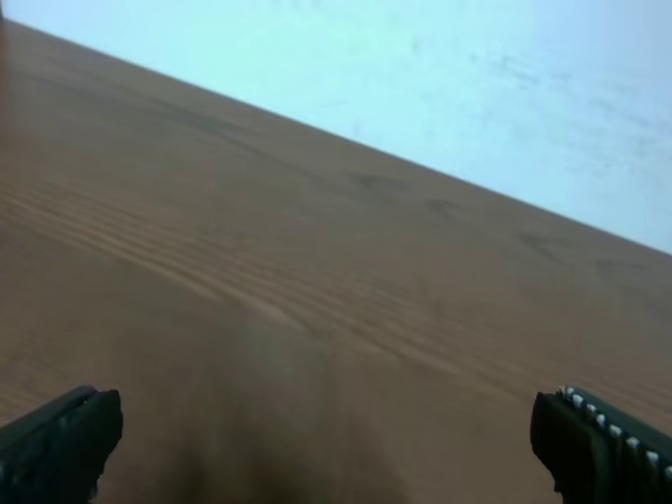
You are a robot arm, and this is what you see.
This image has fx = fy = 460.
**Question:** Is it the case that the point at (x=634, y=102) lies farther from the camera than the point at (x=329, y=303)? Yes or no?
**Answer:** Yes.

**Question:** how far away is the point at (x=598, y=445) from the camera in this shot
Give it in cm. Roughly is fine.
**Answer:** 7 centimetres.

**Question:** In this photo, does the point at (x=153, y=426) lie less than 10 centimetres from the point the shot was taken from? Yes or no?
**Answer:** No.

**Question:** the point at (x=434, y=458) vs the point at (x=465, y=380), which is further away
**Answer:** The point at (x=465, y=380).

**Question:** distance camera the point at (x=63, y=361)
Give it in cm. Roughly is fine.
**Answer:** 24 centimetres.

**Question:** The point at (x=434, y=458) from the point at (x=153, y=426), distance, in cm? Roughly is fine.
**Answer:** 16 centimetres.

